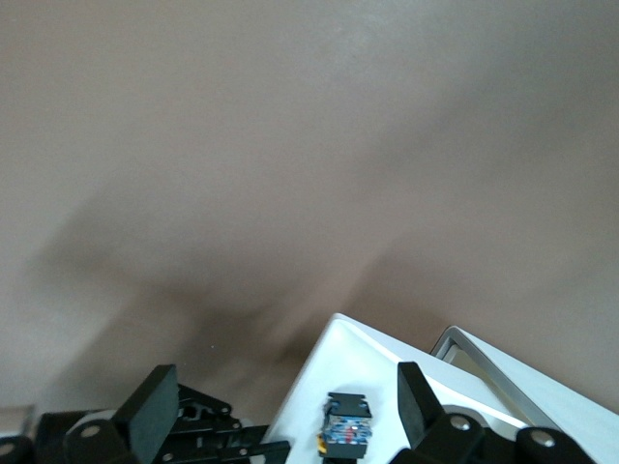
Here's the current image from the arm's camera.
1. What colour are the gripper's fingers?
The gripper's fingers are black.
2. What depth does the camera see the surface at 523,328 at?
About 40.7 centimeters from the camera.
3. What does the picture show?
A black gripper is at the bottom edge near a white, tray-like object holding a small dark item with a colourful pattern, with a plain greyish-brown surface beyond.
4. Quick sanity check: the surface at 526,175 more than 19 centimeters out from the camera?
yes
5. Find the depth of the spot @ 333,372.
Looks like 28.3 centimeters.
